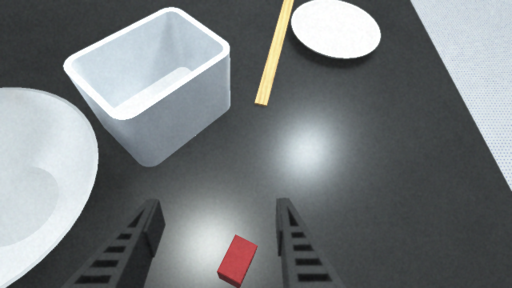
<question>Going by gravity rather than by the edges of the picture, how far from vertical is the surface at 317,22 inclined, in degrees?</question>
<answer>90 deg</answer>
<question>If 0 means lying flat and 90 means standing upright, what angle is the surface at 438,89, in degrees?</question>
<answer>0 deg</answer>
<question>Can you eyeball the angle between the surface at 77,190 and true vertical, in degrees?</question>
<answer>47 deg</answer>
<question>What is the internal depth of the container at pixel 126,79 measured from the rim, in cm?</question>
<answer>9.0cm</answer>
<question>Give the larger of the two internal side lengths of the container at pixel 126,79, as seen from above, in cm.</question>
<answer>13.4cm</answer>
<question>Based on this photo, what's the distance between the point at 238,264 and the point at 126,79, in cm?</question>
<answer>26.3cm</answer>
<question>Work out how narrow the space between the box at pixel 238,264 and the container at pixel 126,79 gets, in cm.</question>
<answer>13.4cm</answer>
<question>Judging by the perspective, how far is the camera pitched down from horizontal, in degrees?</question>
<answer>59 deg</answer>
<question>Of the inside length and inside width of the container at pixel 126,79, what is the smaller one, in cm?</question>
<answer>9.5cm</answer>
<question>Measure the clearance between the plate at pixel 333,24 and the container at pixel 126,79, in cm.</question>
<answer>15.3cm</answer>
